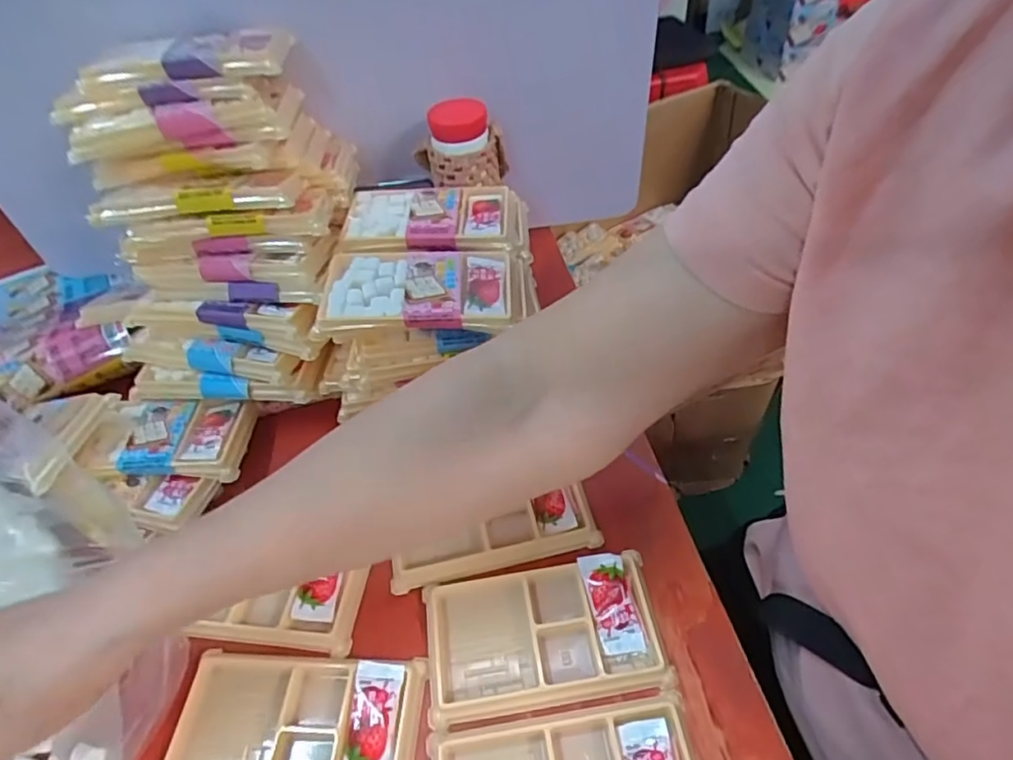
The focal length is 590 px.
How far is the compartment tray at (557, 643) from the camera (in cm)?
34.7
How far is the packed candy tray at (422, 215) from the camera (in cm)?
46.8
